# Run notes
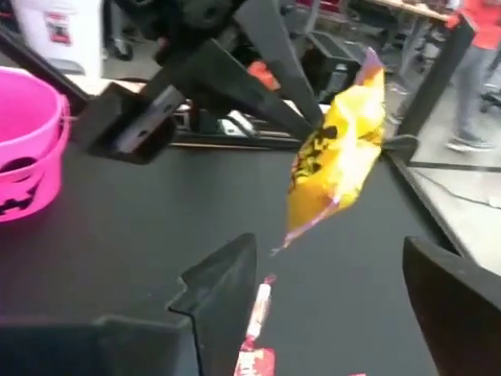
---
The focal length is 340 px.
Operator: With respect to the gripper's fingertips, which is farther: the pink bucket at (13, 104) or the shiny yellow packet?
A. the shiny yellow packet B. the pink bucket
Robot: B.
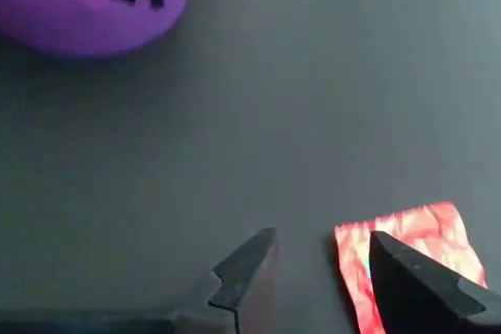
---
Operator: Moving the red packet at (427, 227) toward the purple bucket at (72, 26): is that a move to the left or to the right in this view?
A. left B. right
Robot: A.
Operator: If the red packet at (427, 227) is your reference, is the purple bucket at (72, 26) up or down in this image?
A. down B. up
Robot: B.
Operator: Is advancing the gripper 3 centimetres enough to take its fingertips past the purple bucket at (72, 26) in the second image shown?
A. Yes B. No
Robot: B.
